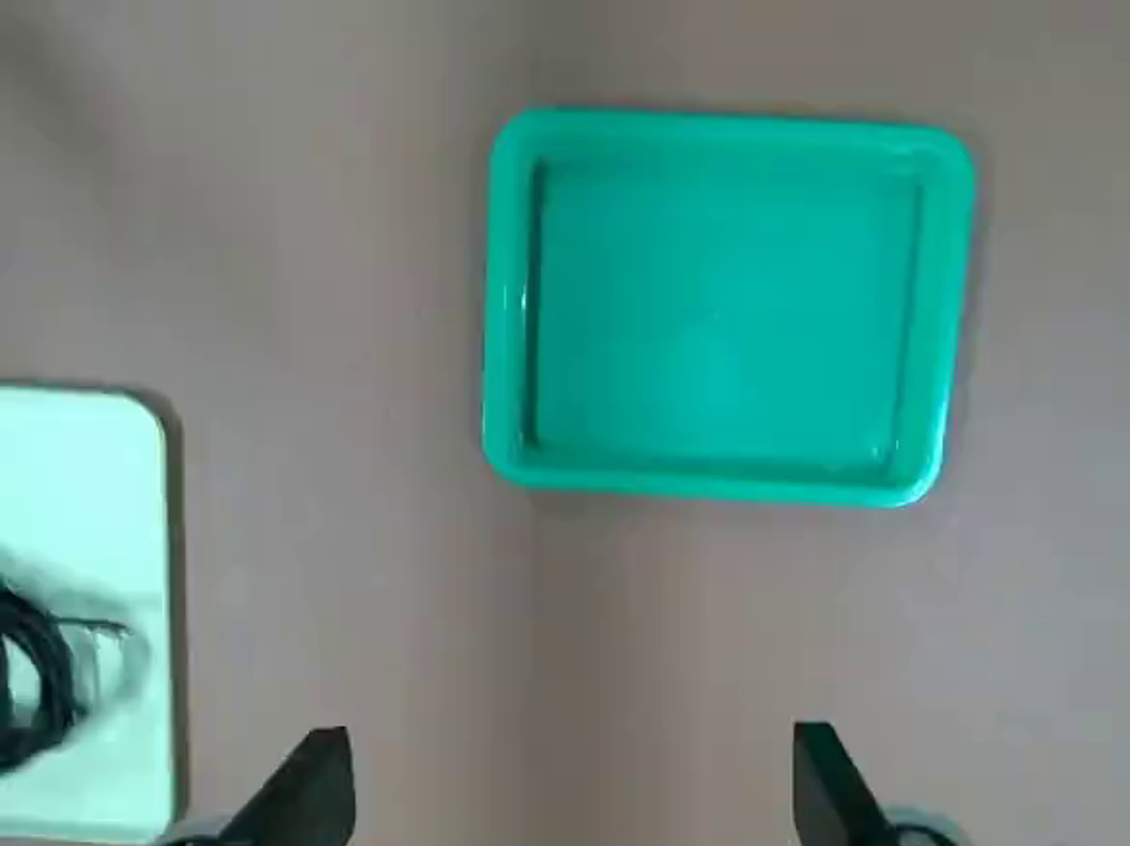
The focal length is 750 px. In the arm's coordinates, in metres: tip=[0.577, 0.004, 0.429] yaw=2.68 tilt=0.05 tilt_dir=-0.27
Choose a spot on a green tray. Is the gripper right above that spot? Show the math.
Green tray: pixel (725, 302)
Going straight down, the gripper lands at: (635, 473)
Offset right in the image ~ 0.068 m
Offset up in the image ~ 0.124 m
Image right, in the arm's axes = (cos(yaw), sin(yaw)) = (cos(2.68), sin(2.68)) = (-0.895, 0.445)
Image up, in the arm's axes = (-sin(yaw), cos(yaw)) = (-0.445, -0.895)
Move = offset right * image right + offset up * image up = 0.068 * (-0.895, 0.445) + 0.124 * (-0.445, -0.895) = (-0.116, -0.081) m
New position = tip + move = (0.577, 0.004) + (-0.116, -0.081) = (0.461, -0.077) m
Length of the move = sqrt((-0.116)**2 + (-0.081)**2) = 0.141 m
Lined up (within 0.02 m)? 0.141 >= 0.02, so no
